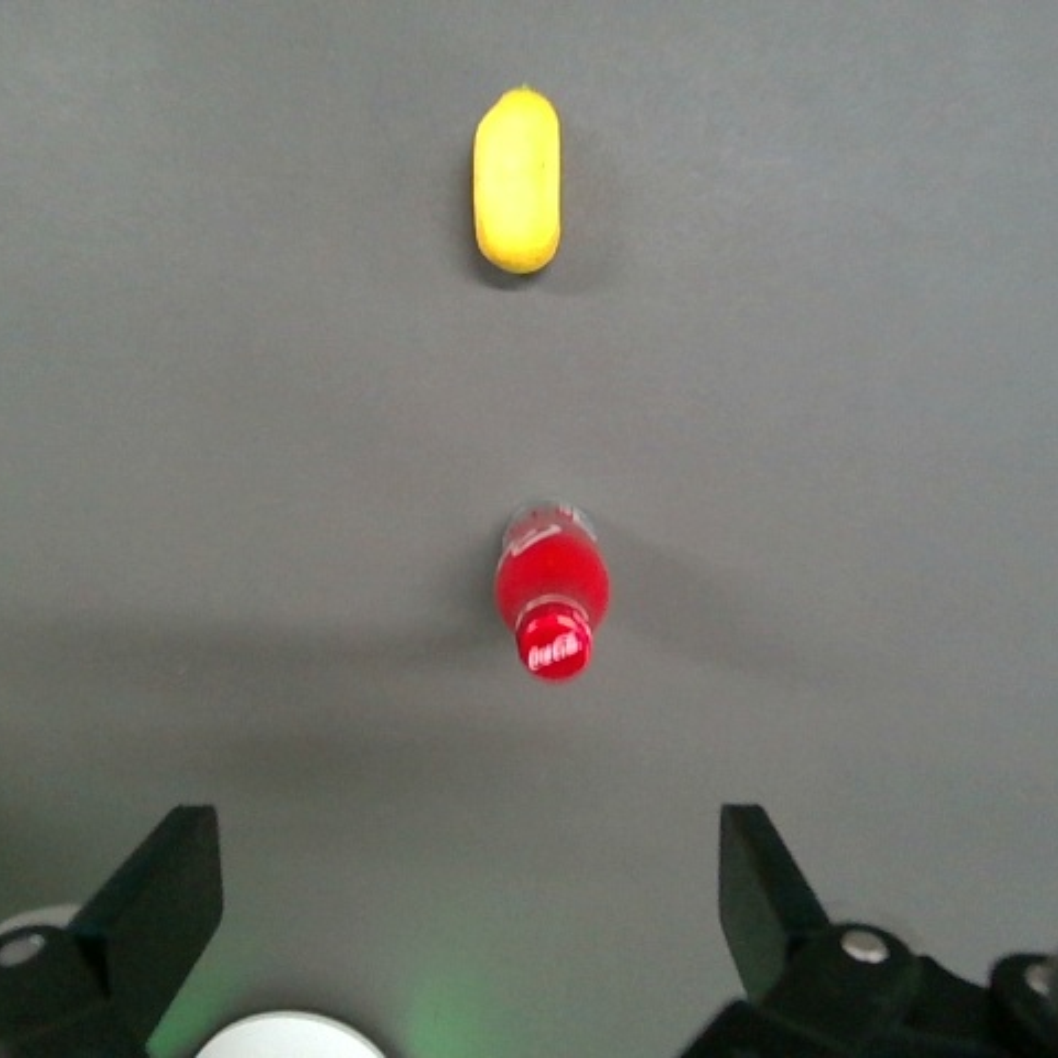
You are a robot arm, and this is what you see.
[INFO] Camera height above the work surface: 0.478 m
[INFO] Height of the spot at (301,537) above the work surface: 0.000 m
